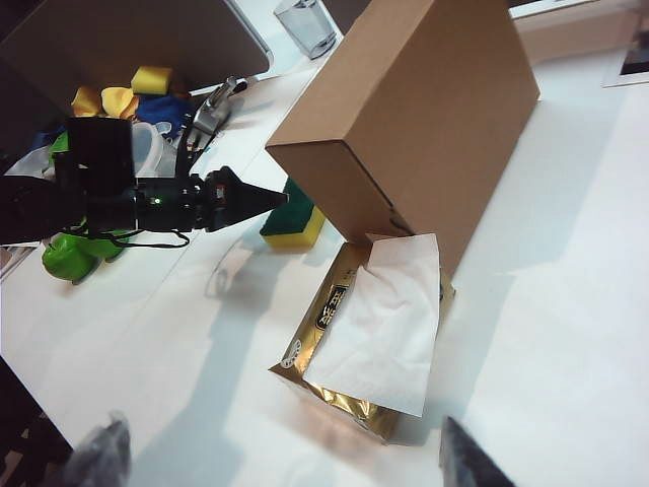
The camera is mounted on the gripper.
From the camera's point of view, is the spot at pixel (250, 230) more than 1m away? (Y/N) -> N
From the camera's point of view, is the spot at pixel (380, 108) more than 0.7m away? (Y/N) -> N
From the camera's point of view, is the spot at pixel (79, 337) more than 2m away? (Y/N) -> N
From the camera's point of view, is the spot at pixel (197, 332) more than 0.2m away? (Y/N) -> Y
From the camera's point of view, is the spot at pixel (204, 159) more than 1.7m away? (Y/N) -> N
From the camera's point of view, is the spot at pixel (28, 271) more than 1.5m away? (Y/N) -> N
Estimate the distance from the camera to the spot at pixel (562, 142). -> 0.429m
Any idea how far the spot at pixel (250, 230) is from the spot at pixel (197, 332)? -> 0.154m
